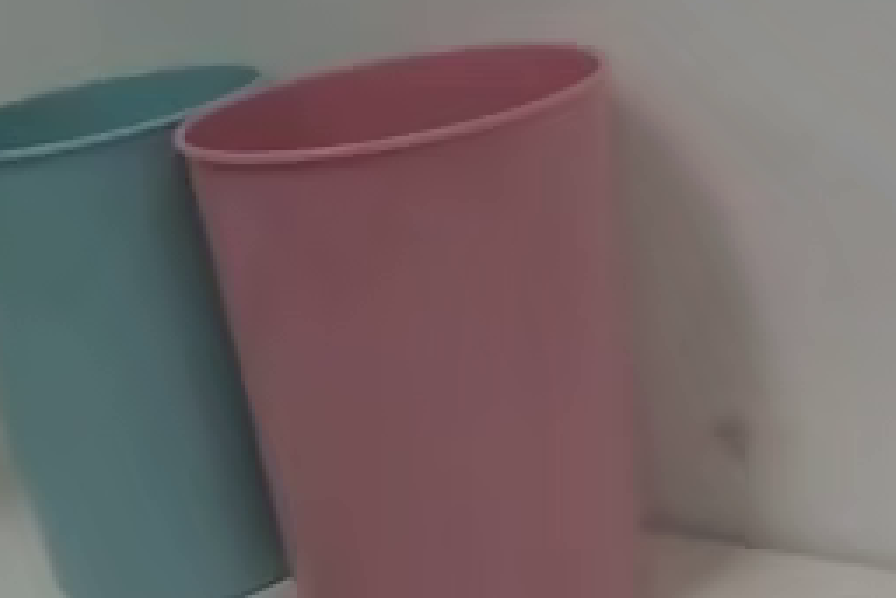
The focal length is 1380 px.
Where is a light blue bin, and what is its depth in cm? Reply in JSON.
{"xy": [82, 264], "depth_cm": 56.4}
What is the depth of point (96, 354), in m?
0.584
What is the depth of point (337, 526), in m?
0.531
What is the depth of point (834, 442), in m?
0.572
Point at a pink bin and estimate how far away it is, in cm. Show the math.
Pixel: (432, 340)
Opposite edges: (256, 419), (624, 332)
Apparent span = √((624 − 256)² + (419 − 332)²) = 378 px
Real span ≈ 14.2 cm
Depth = focal length × real span / apparent span = 1380 × 14.2 / 378 = 51.8 cm
